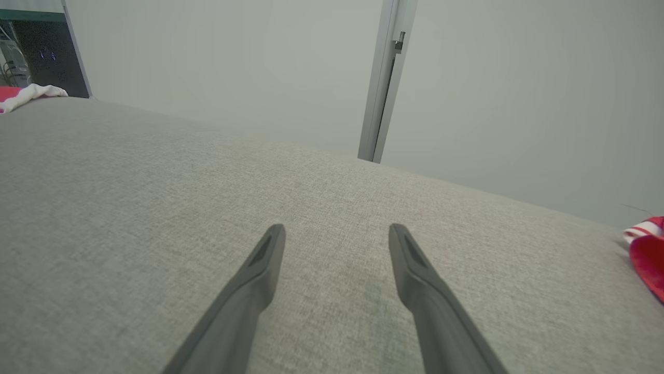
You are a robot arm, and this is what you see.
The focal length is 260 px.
Question: how far is the point at (x=215, y=239) from the point at (x=70, y=59) in real life
Answer: approximately 206.4 centimetres

Question: distance the point at (x=452, y=98) and the point at (x=225, y=317)
Answer: approximately 54.4 centimetres

Question: Work out how far the point at (x=119, y=329) is from the camera's viewpoint.
Answer: approximately 8.8 centimetres

Question: When you look at this photo, can you tell me which of the two, the point at (x=70, y=59) or the point at (x=215, y=239), is positioned farther away from the camera that took it?
Answer: the point at (x=70, y=59)

